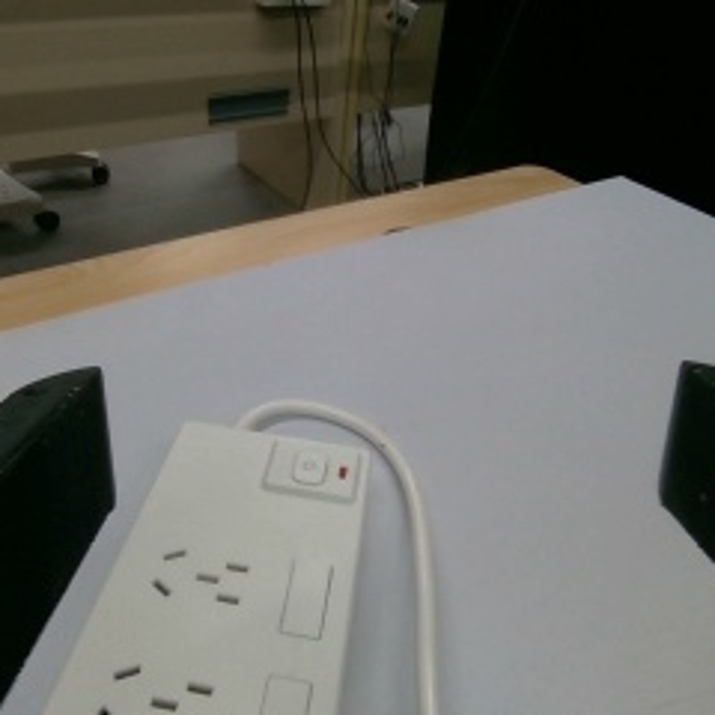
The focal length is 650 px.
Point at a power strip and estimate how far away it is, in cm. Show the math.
Pixel: (215, 630)
Opposite edges: (115, 567), (352, 598)
Size in pixels = √((352 − 115)² + (598 − 567)²) = 239 px
True size ≈ 8.4 cm
Depth = focal length × true size ÷ size in pixels = 650 × 8.4 ÷ 239 = 22.8 cm
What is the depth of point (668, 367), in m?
0.386
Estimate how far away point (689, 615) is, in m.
0.255
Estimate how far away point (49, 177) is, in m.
1.987
